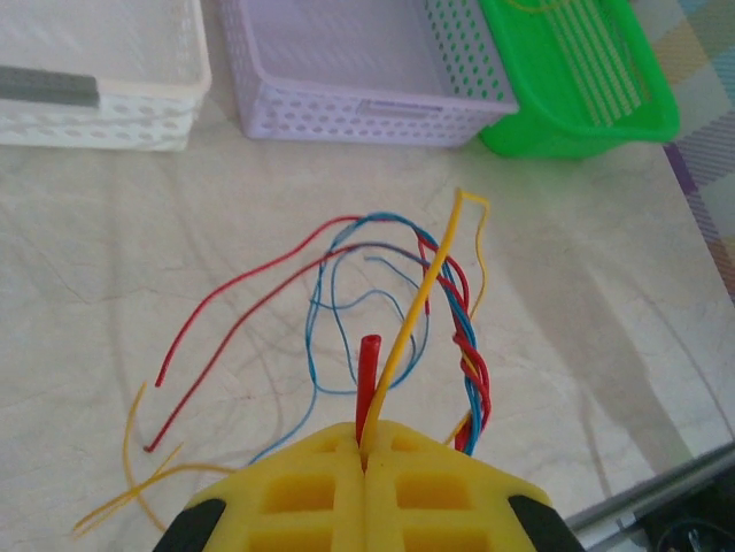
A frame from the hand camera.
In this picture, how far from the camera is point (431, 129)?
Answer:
42.6 centimeters
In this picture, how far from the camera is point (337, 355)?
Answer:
34.7 centimeters
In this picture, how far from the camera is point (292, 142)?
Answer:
39.6 centimeters
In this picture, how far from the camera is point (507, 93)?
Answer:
42.4 centimeters
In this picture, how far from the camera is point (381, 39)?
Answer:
49.0 centimeters
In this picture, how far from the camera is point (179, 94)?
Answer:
27.3 centimeters
